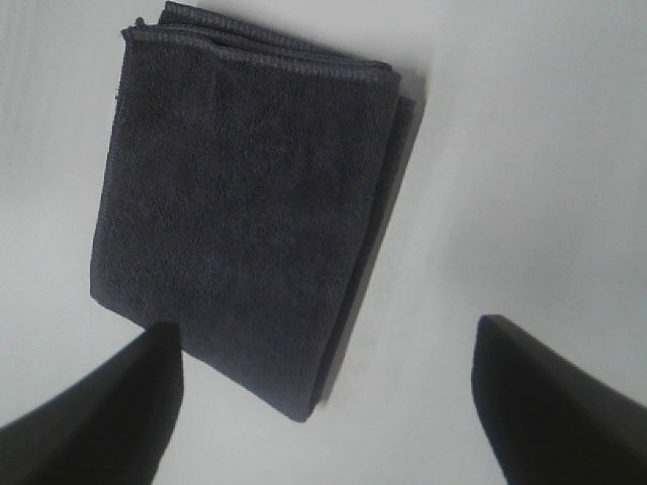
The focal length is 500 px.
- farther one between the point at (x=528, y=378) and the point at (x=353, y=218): the point at (x=353, y=218)
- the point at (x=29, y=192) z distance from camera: 339 millimeters
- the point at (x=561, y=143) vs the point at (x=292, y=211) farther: the point at (x=292, y=211)
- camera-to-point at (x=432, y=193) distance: 225 millimeters
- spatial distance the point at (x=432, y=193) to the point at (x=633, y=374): 105 millimeters
